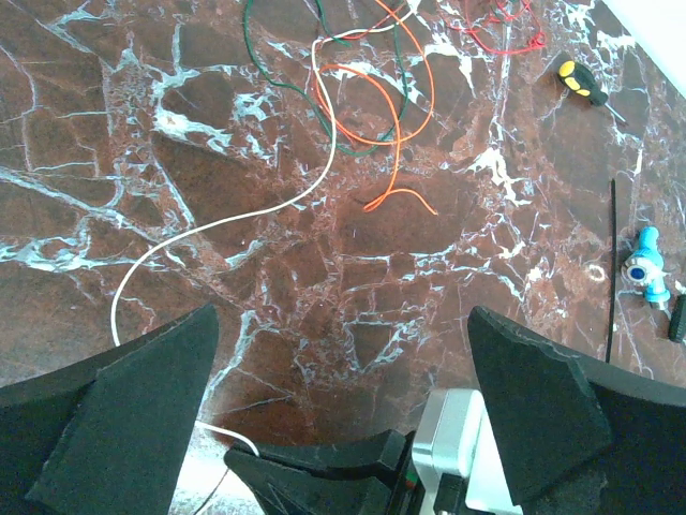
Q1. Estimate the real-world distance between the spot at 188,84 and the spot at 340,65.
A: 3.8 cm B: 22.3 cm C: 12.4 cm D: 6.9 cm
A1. C

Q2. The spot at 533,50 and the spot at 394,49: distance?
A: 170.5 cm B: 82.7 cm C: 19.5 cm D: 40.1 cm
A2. C

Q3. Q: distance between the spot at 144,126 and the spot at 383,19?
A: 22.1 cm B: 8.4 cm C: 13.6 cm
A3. A

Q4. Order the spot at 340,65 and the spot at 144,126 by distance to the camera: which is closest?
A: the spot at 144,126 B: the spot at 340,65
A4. A

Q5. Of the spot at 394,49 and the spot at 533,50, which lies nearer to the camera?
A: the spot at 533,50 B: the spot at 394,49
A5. B

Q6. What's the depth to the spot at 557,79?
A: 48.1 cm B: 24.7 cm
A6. A

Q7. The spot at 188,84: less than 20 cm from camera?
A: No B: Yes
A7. A

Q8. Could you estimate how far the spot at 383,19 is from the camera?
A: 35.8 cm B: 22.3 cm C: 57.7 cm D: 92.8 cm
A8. A

